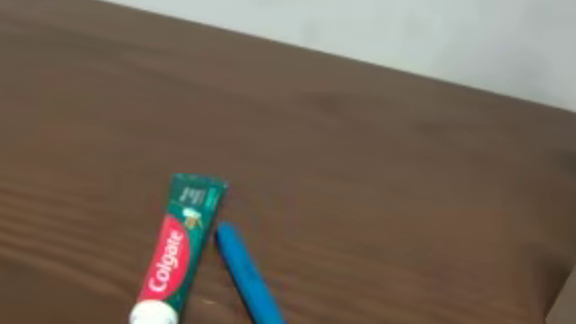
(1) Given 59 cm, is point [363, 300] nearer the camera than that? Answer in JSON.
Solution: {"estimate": true}
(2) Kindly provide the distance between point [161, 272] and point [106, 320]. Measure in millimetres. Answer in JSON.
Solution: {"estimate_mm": 34}
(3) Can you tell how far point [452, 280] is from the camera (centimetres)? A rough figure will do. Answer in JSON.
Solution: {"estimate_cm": 38}
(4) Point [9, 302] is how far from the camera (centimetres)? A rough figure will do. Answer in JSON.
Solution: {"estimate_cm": 31}
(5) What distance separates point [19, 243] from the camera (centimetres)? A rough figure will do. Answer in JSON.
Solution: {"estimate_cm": 35}
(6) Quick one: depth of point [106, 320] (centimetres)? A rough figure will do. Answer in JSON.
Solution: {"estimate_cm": 31}
